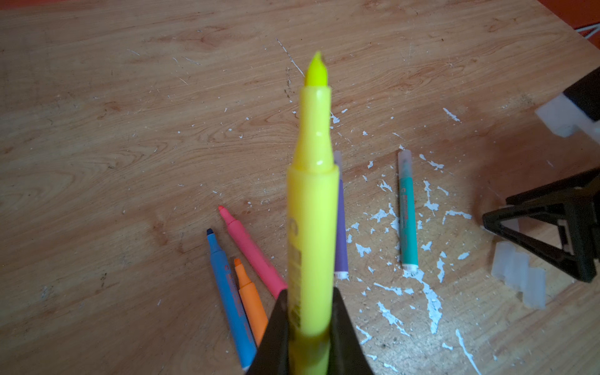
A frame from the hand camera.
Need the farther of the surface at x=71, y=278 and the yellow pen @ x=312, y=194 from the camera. The surface at x=71, y=278, by depth.
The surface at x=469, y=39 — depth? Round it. Roughly 0.38 meters from the viewpoint.
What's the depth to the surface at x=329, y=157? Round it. It's roughly 0.06 meters from the lens.
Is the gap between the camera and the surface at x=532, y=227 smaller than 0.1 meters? no
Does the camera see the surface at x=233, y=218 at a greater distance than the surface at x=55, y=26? no
